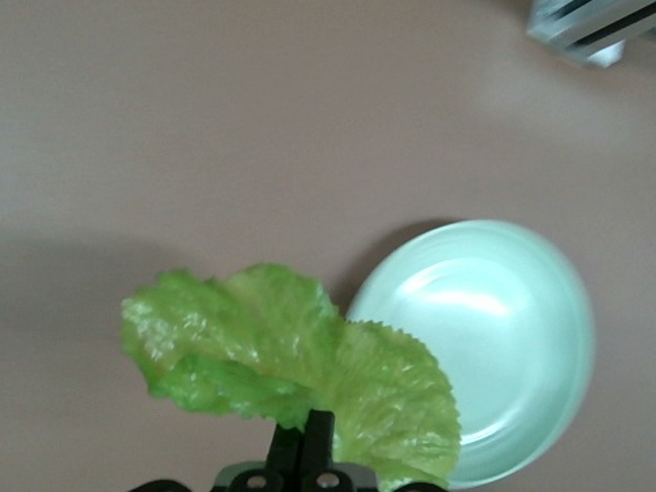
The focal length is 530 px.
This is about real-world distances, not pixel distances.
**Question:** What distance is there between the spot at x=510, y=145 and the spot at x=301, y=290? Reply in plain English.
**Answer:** Looks like 27.8 centimeters.

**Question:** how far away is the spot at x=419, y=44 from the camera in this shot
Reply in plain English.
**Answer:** About 39.3 centimeters from the camera.

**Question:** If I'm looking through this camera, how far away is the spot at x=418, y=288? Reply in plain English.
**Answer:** The spot at x=418, y=288 sits about 38.3 centimeters away.

